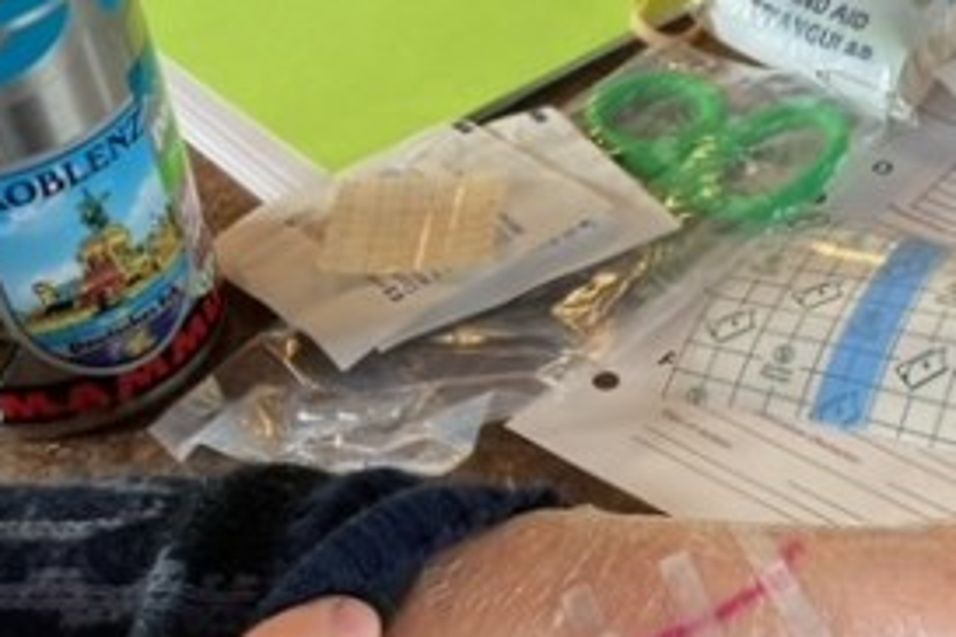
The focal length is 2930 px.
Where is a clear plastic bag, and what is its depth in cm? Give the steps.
Pixel: (369, 397)
Edge pixels: (155, 428), (562, 365)
Span in the image = √((562 - 155)² + (428 - 365)²) = 412 px
True span ≈ 10.7 cm
Distance from the camera = focal length × true span / span in the image = 2930 × 10.7 / 412 = 76.1 cm
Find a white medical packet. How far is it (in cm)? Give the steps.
Pixel: (527, 250)
Edge pixels: (250, 292), (635, 183)
Span in the image = √((635 - 250)² + (292 - 183)²) = 400 px
True span ≈ 10.8 cm
Distance from the camera = focal length × true span / span in the image = 2930 × 10.8 / 400 = 79.1 cm
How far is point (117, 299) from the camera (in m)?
0.724
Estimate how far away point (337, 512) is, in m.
0.658
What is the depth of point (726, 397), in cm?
76.5
